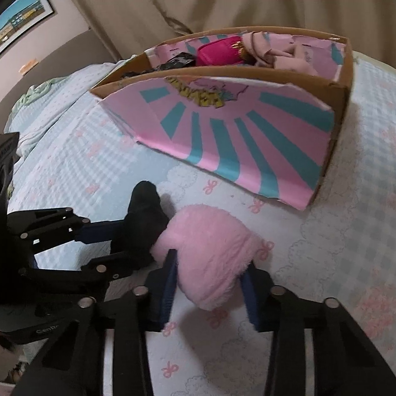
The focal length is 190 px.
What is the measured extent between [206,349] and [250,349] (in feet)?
0.091

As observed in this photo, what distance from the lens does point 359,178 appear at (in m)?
0.109

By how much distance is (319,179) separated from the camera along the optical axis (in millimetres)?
88

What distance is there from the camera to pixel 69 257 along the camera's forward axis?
0.169m

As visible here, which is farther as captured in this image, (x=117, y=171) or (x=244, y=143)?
(x=117, y=171)

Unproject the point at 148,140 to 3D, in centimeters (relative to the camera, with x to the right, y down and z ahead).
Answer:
(-5.7, -6.6, 20.2)

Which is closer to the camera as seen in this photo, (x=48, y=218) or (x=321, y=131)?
(x=321, y=131)

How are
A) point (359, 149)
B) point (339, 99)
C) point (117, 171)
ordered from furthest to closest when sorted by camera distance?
point (117, 171) > point (359, 149) > point (339, 99)

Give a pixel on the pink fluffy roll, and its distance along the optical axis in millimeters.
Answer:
(213, 244), 99 millimeters

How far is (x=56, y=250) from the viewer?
18.0cm

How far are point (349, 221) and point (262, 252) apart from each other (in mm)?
68

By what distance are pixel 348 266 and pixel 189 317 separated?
11.1 cm

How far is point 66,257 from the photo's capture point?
6.70 inches

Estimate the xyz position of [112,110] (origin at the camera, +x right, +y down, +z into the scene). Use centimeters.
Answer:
(-10.1, -10.4, 18.6)

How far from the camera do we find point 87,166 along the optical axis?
25.8 cm

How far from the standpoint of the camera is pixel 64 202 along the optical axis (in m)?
0.230

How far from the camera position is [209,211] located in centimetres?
11.2

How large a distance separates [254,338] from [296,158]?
0.352ft
